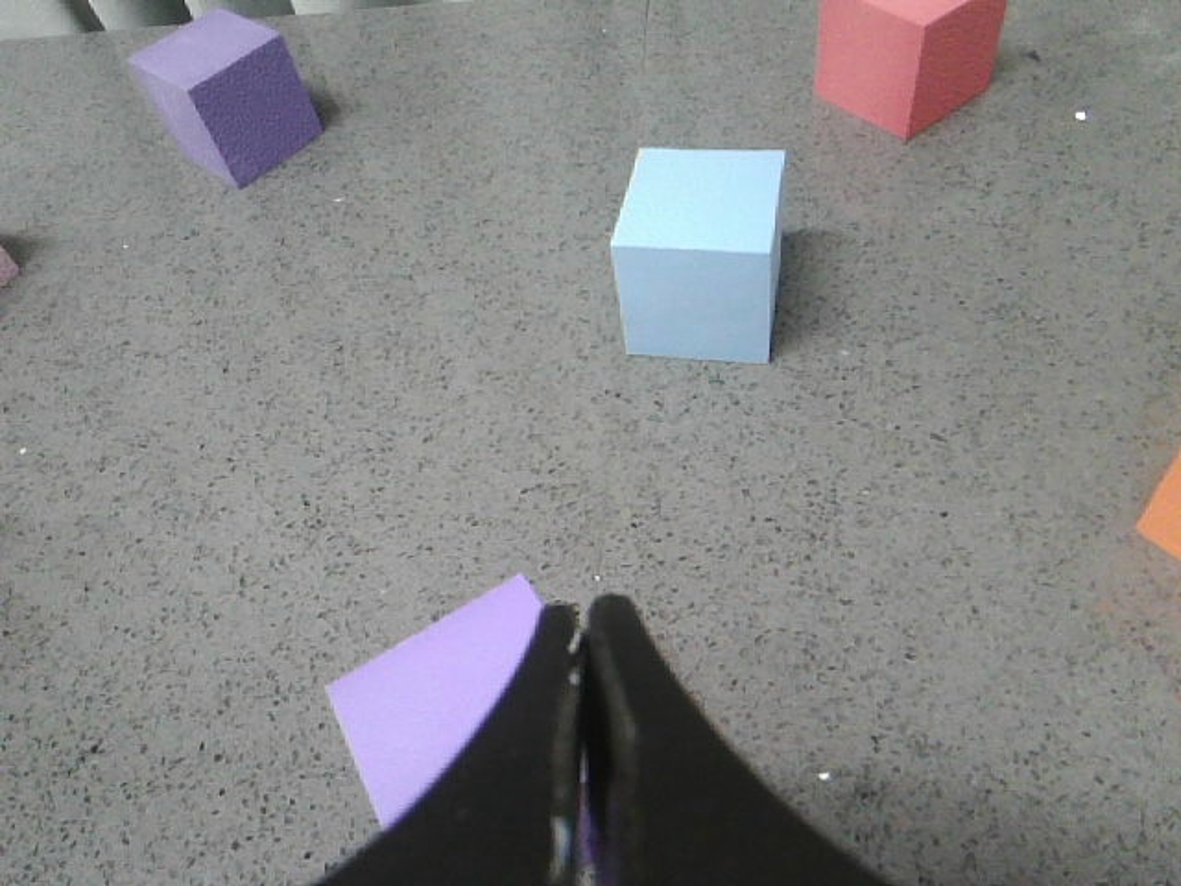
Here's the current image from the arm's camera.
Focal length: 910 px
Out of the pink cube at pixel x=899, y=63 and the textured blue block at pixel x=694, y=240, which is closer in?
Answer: textured blue block
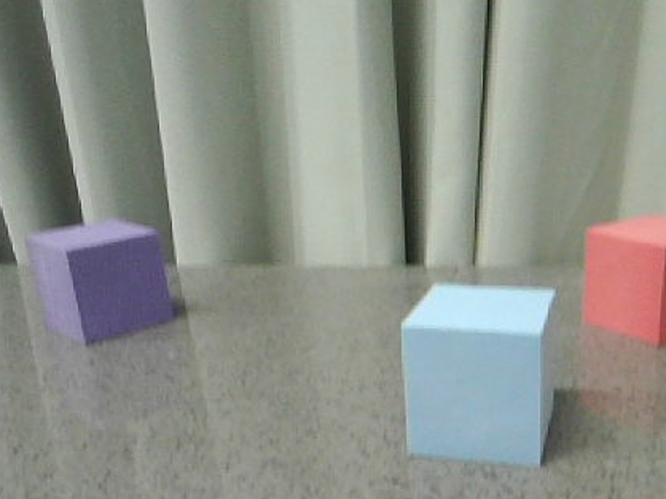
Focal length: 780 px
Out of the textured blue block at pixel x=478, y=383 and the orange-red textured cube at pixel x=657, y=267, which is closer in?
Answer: textured blue block
